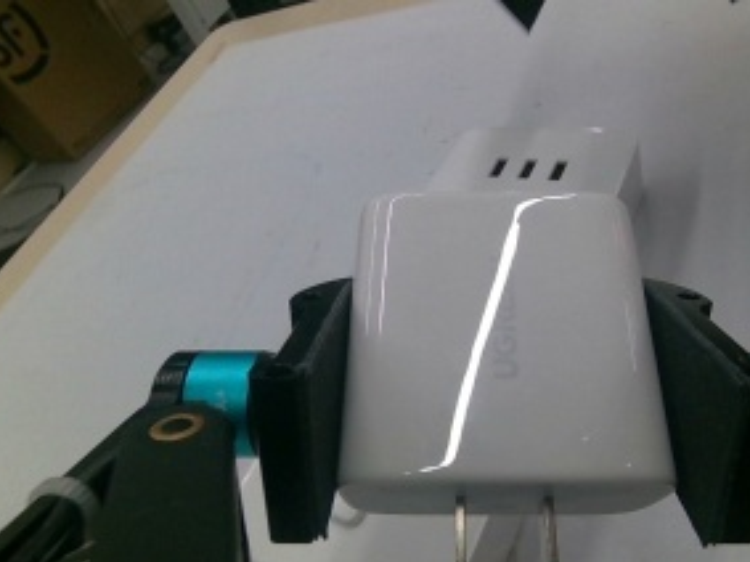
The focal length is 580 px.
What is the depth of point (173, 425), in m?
0.068
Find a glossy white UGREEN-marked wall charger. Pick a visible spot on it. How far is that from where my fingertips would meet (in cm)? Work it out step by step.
Where the fingertips would meet: at (491, 356), depth ≈ 11.4 cm
Glossy white UGREEN-marked wall charger: at (507, 414), depth ≈ 8.2 cm
Forward = object depth − fingertip depth = 8.2 − 11.4 = -3.2 cm
Right of the fingertips ≈ 0.0 cm
Down from the fingertips ≈ 0.6 cm
Distance = √(forward² + right² + down²) = √((-3.2)² + 0.0² + 0.6²) = 3.3 cm
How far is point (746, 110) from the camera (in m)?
0.281
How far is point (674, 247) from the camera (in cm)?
24.1
